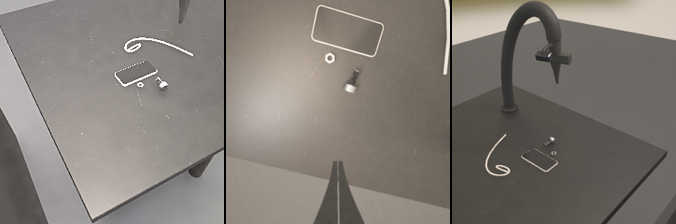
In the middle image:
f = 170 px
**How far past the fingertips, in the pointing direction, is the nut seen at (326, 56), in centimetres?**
26.8 centimetres

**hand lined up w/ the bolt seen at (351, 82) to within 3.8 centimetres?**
No

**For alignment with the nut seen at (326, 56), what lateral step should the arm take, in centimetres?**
Left by 2.2 centimetres

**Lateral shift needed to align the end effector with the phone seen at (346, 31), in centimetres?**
Right by 2.2 centimetres

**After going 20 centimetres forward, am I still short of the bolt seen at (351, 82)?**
Yes

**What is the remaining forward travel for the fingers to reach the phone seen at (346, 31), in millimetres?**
268 millimetres

